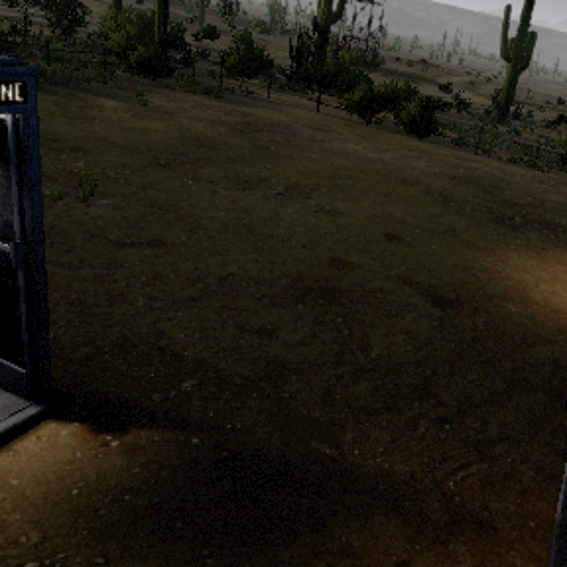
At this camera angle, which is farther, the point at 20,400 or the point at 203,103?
the point at 203,103

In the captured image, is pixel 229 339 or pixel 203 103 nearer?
pixel 229 339

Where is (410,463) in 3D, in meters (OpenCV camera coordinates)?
(1.11, 1.56, 5.26)

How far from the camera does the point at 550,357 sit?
755 centimetres

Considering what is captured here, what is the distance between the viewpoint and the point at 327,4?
121 ft

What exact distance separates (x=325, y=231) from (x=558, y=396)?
5.65 m

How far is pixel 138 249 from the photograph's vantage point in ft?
31.1

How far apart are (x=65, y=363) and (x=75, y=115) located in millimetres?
12975

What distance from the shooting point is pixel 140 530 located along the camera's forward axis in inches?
177

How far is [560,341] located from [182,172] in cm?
876

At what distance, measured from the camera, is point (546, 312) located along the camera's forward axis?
29.8 ft

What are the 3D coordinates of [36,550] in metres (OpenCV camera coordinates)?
(-1.52, 1.71, 4.28)

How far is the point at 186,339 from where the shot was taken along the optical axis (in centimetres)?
702

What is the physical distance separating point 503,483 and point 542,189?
15.2m

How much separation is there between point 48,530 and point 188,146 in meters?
13.1

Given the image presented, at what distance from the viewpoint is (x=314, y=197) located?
13.4 metres

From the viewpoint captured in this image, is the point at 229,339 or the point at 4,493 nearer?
the point at 4,493

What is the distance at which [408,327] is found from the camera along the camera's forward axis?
7.94 meters

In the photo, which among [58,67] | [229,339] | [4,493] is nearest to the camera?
[4,493]

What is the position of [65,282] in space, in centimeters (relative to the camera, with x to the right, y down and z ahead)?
(-247, 2, 810)

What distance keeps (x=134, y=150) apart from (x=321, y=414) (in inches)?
424

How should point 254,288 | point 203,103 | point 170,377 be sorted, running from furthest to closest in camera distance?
point 203,103
point 254,288
point 170,377

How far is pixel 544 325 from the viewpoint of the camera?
8588mm
